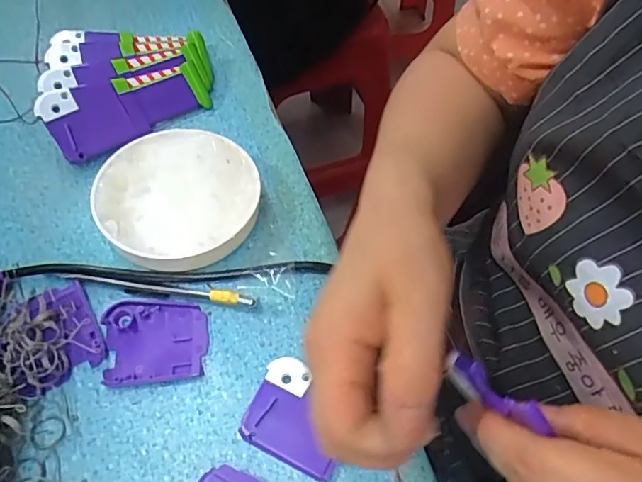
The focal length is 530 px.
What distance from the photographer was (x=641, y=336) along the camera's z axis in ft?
0.819

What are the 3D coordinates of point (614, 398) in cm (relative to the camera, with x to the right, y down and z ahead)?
(16.4, 8.8, 29.7)

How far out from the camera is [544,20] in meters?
0.301

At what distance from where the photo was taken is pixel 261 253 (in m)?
0.355

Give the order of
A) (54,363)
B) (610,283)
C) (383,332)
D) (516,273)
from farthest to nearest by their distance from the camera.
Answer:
(516,273), (54,363), (610,283), (383,332)

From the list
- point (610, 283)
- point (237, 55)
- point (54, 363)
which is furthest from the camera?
point (237, 55)

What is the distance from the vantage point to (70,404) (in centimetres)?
30.2

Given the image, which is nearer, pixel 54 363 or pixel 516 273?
pixel 54 363

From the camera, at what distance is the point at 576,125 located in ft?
0.847

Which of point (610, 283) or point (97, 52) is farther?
point (97, 52)

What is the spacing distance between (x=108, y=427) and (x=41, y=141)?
0.748ft

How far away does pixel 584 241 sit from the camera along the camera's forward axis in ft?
0.885

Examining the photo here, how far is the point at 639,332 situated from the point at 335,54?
725 millimetres

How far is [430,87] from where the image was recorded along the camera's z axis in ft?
1.160

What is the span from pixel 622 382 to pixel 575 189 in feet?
0.325

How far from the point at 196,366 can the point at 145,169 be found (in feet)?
0.471

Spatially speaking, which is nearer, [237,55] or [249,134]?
[249,134]

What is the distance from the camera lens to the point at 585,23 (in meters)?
0.285

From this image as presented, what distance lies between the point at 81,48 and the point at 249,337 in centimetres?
26.5

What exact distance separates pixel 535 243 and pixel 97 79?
0.325 meters

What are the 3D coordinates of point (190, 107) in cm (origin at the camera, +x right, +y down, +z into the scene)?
(-10.3, -10.5, 41.9)

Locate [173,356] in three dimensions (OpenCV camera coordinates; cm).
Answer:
(-8.7, 6.8, 31.4)

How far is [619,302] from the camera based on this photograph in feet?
0.844
